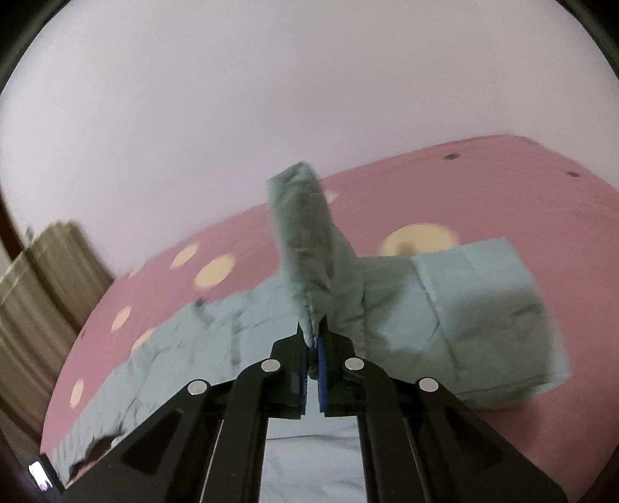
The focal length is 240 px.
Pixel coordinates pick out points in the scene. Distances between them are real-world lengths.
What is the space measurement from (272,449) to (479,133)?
0.952 meters

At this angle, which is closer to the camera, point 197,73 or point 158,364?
point 158,364

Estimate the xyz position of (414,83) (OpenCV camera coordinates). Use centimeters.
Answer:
(30.3, -51.7, 50.6)

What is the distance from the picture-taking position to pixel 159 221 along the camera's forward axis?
761 mm

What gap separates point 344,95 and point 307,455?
75.1 centimetres

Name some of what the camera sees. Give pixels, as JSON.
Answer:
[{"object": "blue quilted garment", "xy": [310, 248]}]

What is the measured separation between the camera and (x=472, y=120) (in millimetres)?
547

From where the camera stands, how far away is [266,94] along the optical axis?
54.1cm

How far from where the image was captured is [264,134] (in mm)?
611

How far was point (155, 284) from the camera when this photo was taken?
62.8 cm

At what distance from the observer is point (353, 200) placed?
0.532 meters

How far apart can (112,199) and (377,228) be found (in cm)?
99.0

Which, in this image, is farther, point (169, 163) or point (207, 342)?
point (169, 163)

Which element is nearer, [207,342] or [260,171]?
[207,342]

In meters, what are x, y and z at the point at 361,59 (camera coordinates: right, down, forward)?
(0.139, -0.560, 0.474)

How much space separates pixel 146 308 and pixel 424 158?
0.896 metres

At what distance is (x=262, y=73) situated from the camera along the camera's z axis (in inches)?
19.71

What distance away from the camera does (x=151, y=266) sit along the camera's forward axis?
2.550 ft
